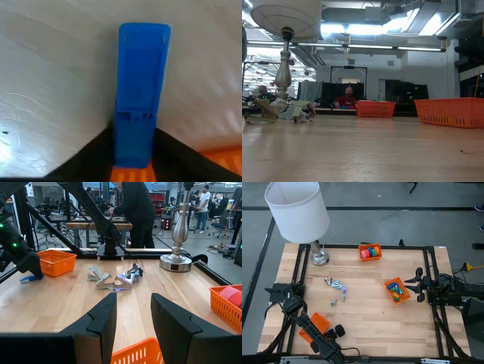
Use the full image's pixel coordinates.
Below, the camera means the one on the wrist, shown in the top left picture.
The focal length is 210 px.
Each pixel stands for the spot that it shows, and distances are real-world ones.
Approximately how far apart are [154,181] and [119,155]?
0.03 m

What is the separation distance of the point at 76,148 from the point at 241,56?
9.2 centimetres

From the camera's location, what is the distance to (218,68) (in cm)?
8.3

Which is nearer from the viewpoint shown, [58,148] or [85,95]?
[85,95]

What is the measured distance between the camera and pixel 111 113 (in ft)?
0.33

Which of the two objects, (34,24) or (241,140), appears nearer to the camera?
(34,24)

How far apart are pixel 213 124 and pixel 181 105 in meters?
0.02

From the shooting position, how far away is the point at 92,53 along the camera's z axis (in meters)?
0.08

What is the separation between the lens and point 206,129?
4.16 inches

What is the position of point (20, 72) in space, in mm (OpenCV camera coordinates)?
(-42, -8, 85)

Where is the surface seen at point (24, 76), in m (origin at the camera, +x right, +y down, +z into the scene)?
(-0.040, -0.006, 0.087)

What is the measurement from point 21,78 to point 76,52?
28mm

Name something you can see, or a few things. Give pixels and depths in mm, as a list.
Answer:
- blue stapler (142,88): 81 mm

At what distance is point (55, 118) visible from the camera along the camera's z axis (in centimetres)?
10.3

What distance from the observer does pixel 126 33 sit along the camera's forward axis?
0.07m

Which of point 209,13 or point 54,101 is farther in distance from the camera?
point 54,101

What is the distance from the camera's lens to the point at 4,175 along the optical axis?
14.1 cm

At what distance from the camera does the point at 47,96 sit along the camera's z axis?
9.3 centimetres
